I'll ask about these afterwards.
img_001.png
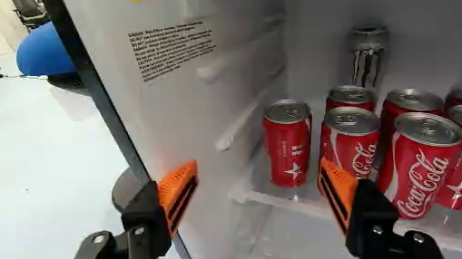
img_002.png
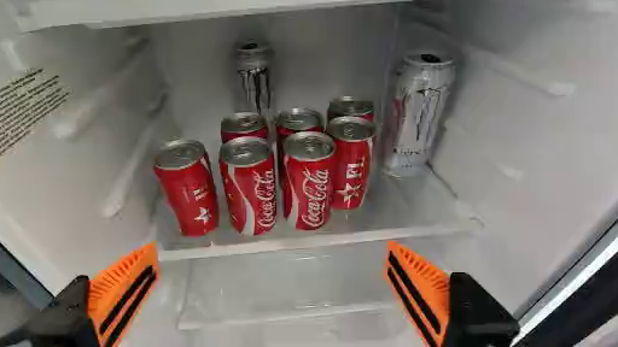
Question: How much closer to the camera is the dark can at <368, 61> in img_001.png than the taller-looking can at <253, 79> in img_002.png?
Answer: 7.6 cm.

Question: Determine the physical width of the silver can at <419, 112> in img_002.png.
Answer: Approximately 5.5 cm.

